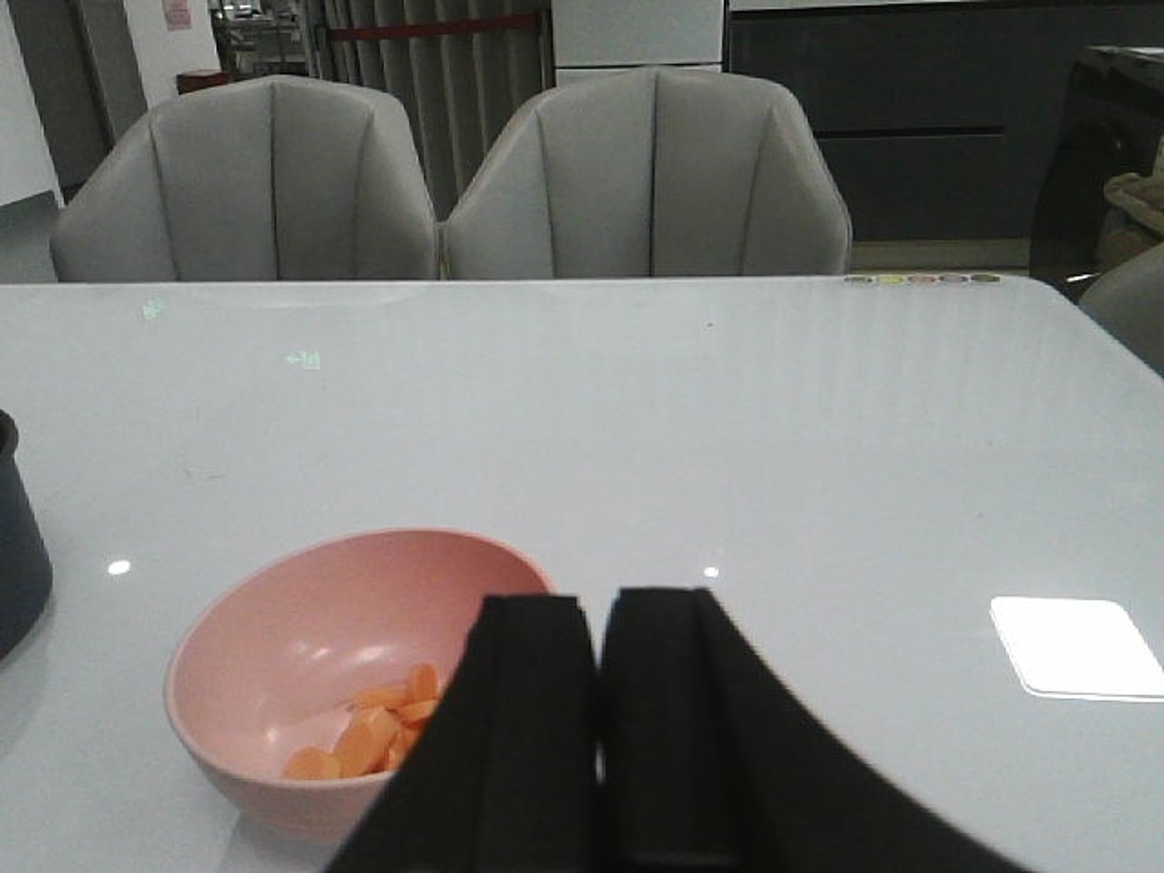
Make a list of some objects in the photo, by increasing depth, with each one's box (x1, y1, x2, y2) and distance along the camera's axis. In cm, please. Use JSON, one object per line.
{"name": "orange carrot slice", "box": [282, 746, 342, 780], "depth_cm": 33.3}
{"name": "orange carrot slice", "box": [333, 720, 386, 778], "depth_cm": 33.8}
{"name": "orange carrot slice", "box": [396, 698, 438, 726], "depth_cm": 35.3}
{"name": "pink bowl", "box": [166, 529, 549, 842], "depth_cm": 35.8}
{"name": "orange carrot slice", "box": [351, 684, 411, 711], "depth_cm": 36.6}
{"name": "orange carrot slice", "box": [407, 662, 440, 702], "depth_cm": 36.8}
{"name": "white square coaster", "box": [991, 597, 1164, 702], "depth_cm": 38.5}
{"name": "gray chair", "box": [442, 67, 851, 278], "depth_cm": 110.6}
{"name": "gray chair", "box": [51, 76, 438, 282], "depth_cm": 114.3}

